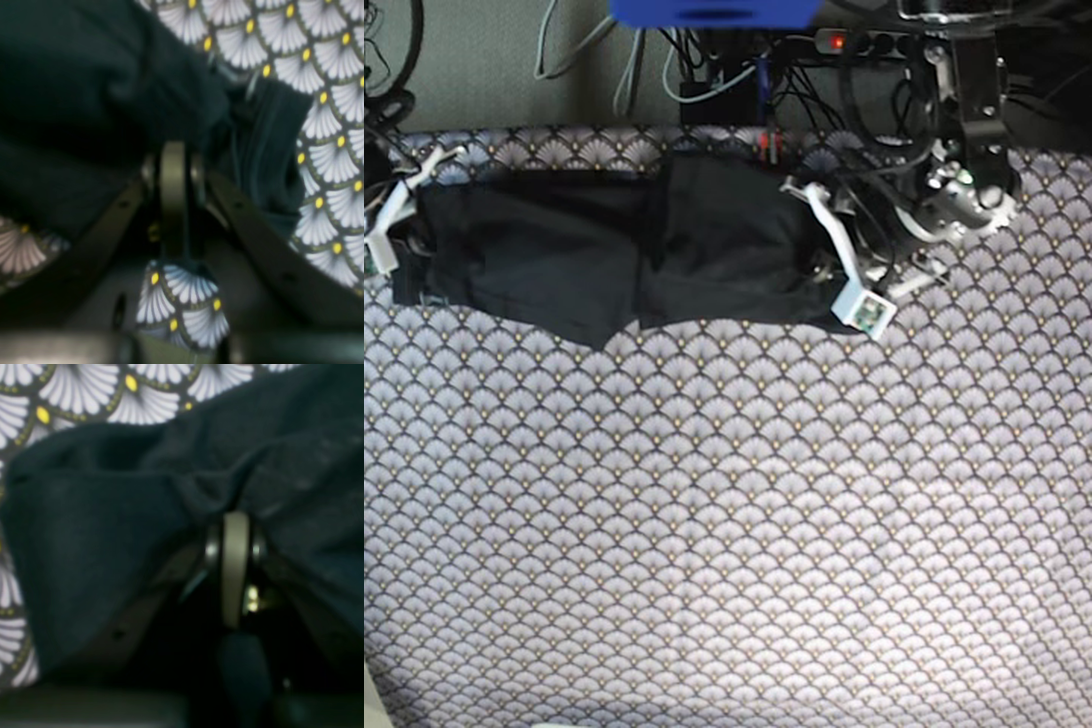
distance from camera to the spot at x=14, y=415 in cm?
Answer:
10.1
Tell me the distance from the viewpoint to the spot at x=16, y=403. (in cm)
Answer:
10.1
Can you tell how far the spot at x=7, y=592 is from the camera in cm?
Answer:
10.3
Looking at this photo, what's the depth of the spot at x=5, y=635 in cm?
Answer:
10.3
